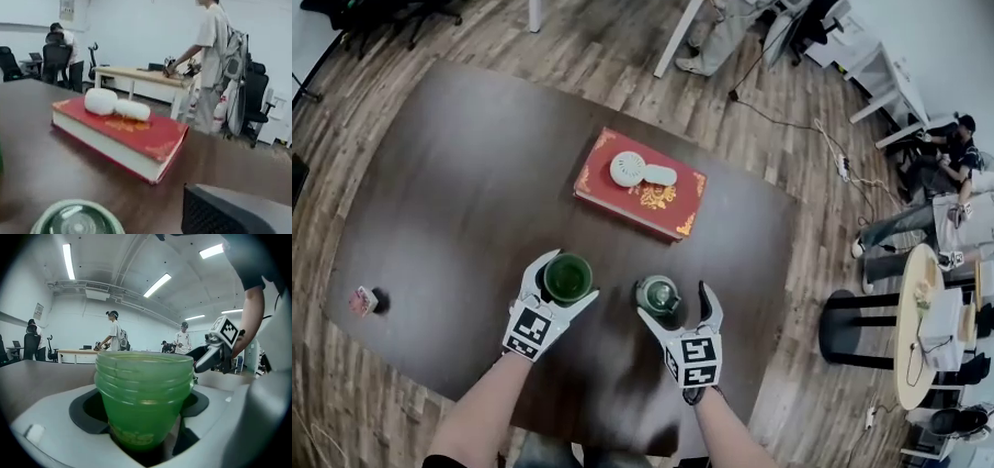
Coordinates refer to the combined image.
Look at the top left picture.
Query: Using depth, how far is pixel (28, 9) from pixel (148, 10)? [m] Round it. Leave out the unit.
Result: 2.5
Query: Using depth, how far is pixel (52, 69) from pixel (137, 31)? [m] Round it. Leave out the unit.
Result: 2.1
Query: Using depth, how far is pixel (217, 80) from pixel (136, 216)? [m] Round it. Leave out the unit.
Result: 1.4
